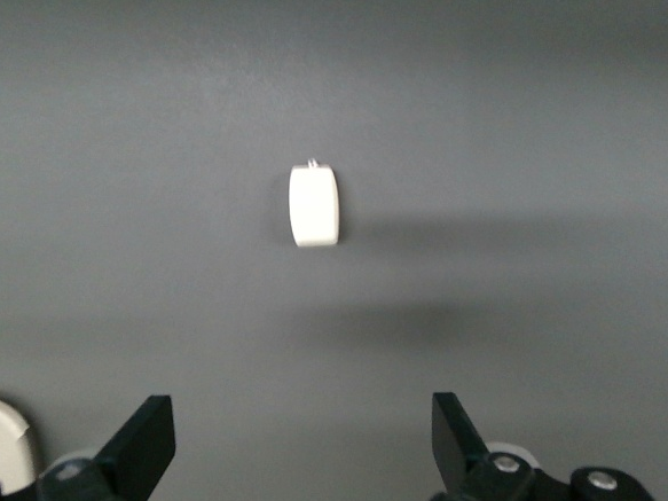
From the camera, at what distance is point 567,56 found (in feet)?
1.14

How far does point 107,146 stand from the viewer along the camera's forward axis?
1.210 feet

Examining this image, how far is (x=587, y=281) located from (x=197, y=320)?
1.131 ft

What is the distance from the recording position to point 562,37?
34.5cm

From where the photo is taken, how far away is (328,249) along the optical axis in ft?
1.26

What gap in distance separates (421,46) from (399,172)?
9.9 cm

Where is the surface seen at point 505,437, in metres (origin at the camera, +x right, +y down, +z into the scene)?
(0.162, 0.176, 0.415)

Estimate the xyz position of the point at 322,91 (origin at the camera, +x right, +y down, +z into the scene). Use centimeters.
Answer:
(-0.9, -12.8, 35.7)

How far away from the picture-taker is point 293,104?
360 millimetres

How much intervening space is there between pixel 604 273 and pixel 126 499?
1.294 ft

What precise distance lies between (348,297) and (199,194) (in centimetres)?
15.5

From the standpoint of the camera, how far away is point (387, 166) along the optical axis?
14.48 inches

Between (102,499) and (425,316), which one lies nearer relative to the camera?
(102,499)

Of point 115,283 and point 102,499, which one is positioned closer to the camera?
point 102,499

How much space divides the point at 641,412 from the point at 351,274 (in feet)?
0.98

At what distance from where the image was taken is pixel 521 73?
0.35 m

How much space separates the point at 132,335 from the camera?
0.40m

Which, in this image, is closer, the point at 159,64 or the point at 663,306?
the point at 159,64

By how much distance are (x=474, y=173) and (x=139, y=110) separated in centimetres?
28.1

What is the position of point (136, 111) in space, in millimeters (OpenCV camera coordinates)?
(-162, -114, 363)

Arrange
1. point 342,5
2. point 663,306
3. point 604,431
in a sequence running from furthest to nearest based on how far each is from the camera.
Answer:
1. point 604,431
2. point 663,306
3. point 342,5

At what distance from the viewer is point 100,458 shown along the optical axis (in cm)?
11.5

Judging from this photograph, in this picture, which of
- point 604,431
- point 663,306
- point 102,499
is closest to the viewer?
point 102,499
